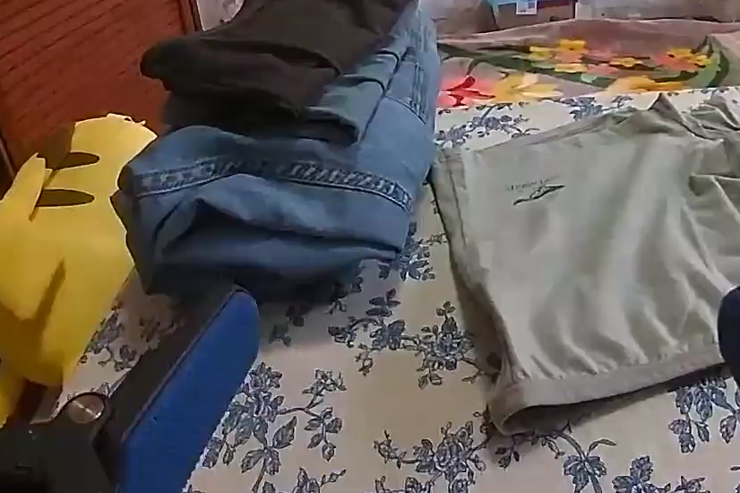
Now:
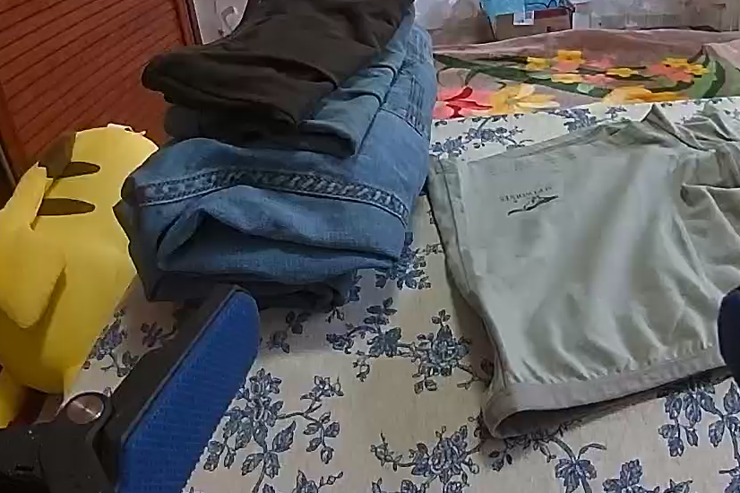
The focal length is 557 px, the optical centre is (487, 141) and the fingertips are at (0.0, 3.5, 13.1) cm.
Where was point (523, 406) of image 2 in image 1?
[531, 402]
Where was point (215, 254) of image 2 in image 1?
[214, 245]
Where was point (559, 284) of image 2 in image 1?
[567, 276]
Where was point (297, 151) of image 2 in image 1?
[299, 139]
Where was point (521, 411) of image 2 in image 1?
[529, 407]
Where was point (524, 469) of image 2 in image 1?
[532, 466]
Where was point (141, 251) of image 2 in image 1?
[139, 242]
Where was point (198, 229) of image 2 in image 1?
[197, 219]
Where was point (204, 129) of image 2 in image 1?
[204, 117]
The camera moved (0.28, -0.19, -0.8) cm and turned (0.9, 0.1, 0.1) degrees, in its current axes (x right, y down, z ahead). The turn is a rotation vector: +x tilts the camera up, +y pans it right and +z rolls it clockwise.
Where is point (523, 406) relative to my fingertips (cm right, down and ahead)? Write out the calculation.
Match in image 1: (531, 402)
Lens distortion: too large to triangulate
Estimated depth: about 23.4 cm
Right of the camera: about 1.6 cm
Down from the camera: about 12.1 cm
From the fingertips = (right, down, depth) - fingertips = (1.6, 12.1, 23.4) - (0.0, 3.5, 13.1) = (1.6, 8.6, 10.3) cm
Between the fingers? no
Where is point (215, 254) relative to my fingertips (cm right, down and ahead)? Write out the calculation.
Match in image 1: (214, 245)
Lens distortion: too large to triangulate
Estimated depth: about 27.5 cm
Right of the camera: about -14.9 cm
Down from the camera: about 6.2 cm
From the fingertips = (right, down, depth) - fingertips = (-14.9, 6.2, 27.5) - (0.0, 3.5, 13.1) = (-14.9, 2.7, 14.4) cm
Between the fingers? no
